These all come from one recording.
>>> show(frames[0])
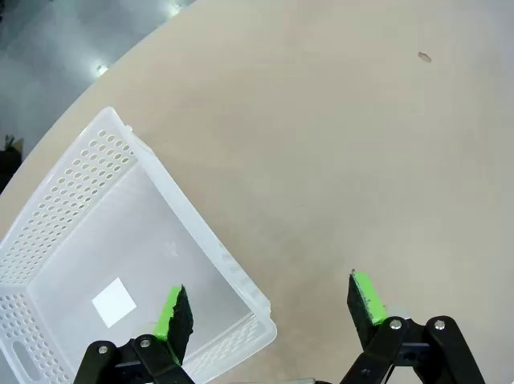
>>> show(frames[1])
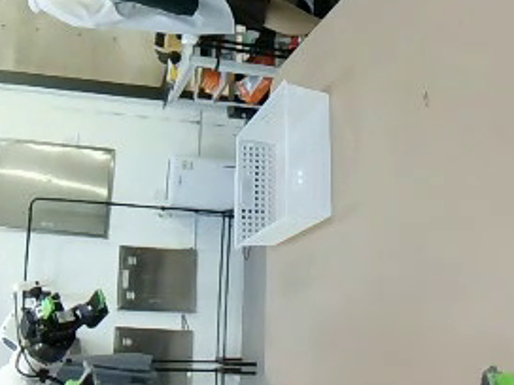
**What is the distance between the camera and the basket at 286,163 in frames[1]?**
approximately 115.2 cm

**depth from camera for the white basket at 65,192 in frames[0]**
approximately 23.3 cm

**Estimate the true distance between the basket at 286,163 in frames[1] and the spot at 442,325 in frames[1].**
approximately 53.2 cm

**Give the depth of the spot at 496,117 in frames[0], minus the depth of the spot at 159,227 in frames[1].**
-403.9 cm

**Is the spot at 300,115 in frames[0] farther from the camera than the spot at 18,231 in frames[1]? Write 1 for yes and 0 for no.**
0

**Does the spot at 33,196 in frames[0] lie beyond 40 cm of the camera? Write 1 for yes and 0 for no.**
0

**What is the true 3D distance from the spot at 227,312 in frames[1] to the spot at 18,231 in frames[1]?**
approximately 139.5 cm

